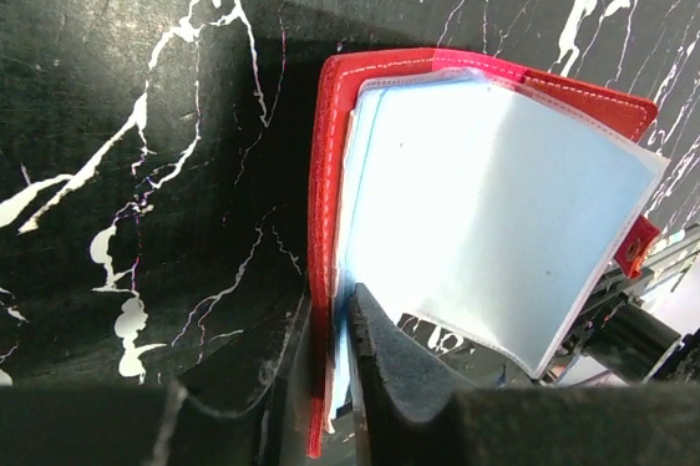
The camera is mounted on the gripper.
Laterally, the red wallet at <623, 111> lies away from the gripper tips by 9.5 cm right.
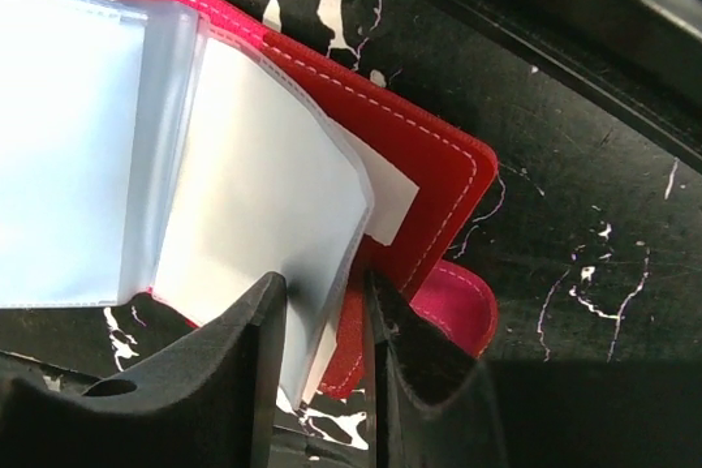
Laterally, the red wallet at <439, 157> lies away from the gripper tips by 2.8 cm right.
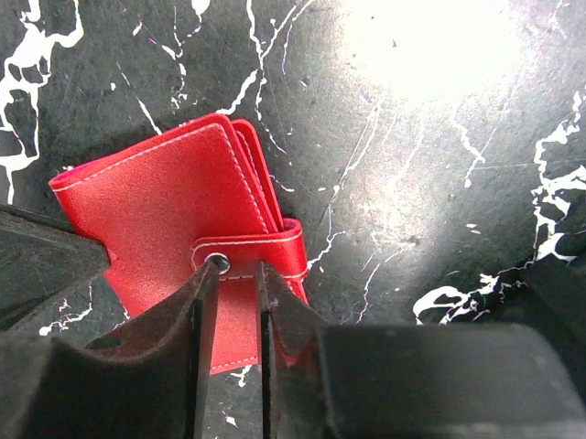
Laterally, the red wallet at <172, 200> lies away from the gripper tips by 2.1 cm left.
